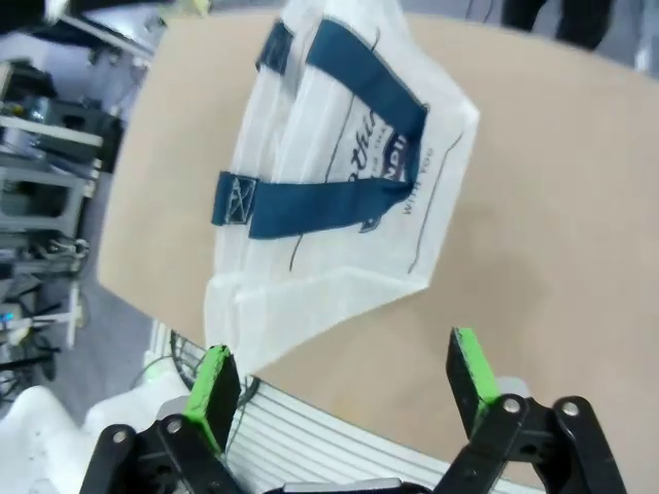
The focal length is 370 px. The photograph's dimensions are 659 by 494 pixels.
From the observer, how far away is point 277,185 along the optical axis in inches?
9.45

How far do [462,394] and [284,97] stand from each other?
22.3cm

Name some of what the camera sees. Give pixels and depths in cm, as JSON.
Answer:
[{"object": "bag", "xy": [340, 206], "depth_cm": 30.9}]

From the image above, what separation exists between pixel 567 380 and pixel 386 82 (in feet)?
1.386

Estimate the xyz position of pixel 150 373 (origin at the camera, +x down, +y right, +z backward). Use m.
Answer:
(0.275, -0.419, -0.763)

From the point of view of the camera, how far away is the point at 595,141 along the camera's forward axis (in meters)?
0.391

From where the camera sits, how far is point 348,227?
33.8 centimetres

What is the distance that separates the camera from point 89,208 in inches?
59.92

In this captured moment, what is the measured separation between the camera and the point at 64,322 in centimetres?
168.2

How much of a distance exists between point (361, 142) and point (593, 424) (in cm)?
26.2

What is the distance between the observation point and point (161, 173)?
60.6 centimetres

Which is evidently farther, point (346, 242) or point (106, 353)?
point (106, 353)

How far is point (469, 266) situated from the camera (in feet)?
1.458

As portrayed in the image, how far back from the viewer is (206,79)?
1.919ft

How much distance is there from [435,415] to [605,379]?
246 mm

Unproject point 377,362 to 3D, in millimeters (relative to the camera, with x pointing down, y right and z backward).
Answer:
(143, 63, -476)

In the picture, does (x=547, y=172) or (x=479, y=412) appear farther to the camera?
(x=547, y=172)
